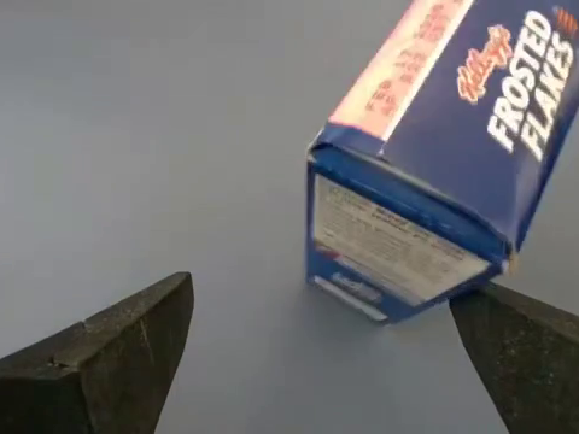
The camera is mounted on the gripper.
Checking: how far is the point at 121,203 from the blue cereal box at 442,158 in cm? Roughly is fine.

The distance is about 17cm.

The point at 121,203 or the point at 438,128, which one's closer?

Pretty sure it's the point at 438,128.

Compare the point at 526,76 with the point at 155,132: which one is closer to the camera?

The nearer one is the point at 526,76.

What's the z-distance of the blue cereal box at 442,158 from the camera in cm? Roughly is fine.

Estimated at 7cm.

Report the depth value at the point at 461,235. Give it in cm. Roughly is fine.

Maybe 7cm.

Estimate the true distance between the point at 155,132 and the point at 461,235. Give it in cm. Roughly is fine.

Straight line: 18cm.

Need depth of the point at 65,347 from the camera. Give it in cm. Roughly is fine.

About 6cm.

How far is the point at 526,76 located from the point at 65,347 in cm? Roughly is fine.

Roughly 10cm in a straight line.

